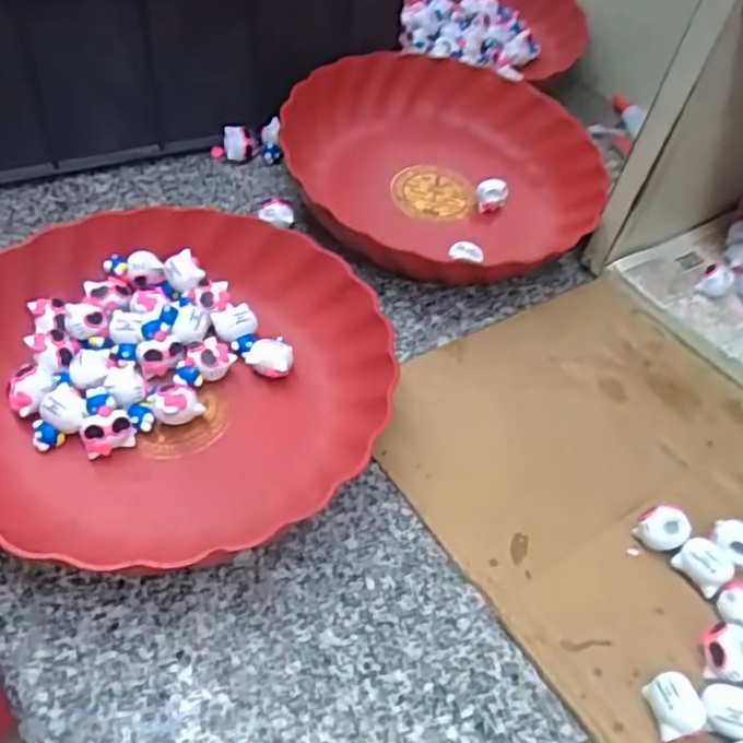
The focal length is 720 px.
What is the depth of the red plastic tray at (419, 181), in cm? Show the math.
Endpoints: (278, 136), (609, 183)
Actual size: about 25.2 cm
Size in the image = sqrt((609 - 278)^2 + (183 - 136)^2) = 334 px
Distance from the camera = focal length * actual size / size in the image = 720 * 25.2 / 334 = 54.3 cm
